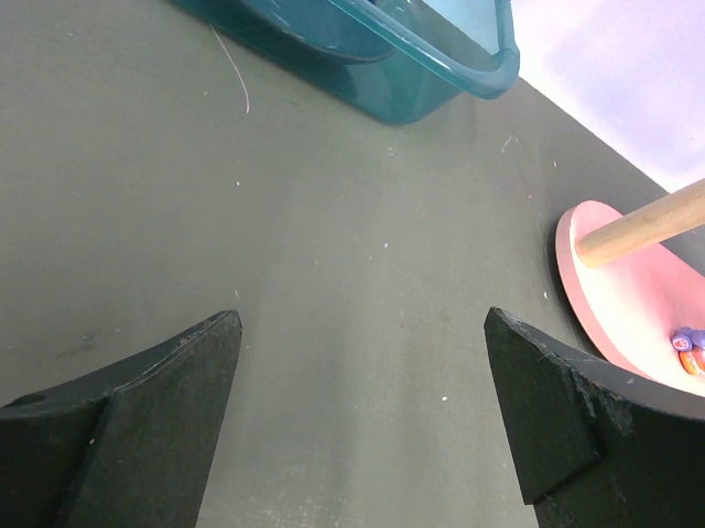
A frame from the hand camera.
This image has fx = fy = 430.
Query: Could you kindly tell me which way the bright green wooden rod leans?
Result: The rod isn't green; it's light natural wood.
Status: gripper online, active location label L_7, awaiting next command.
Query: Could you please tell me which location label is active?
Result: L_7
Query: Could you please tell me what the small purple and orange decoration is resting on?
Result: The pink base.
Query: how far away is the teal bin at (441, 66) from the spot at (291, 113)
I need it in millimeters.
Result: The distance is about 104 mm.
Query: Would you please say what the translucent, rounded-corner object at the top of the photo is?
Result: It is a plastic bin or tub.
